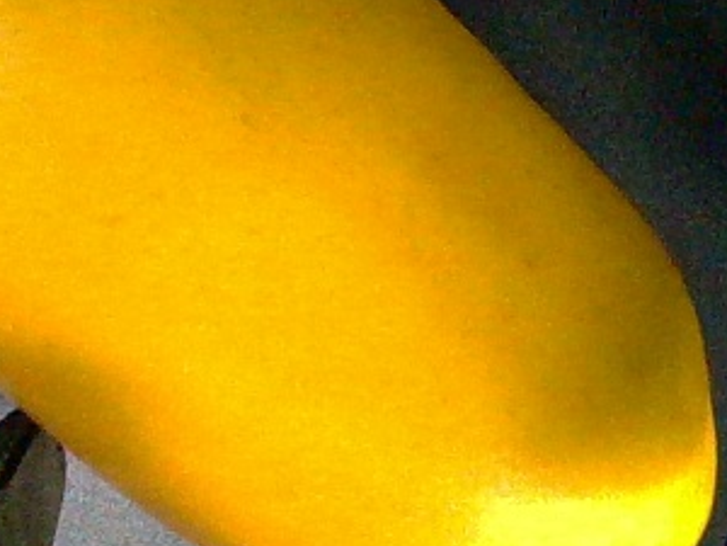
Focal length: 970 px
Prompt: Report the depth value at point (192, 377).
Response: The camera is separated from point (192, 377) by 7.7cm.

Prompt: From this vantage point, how far off is the mango located at (209, 175)?
Response: From the lens, the mango located at (209, 175) is about 7.1cm away.

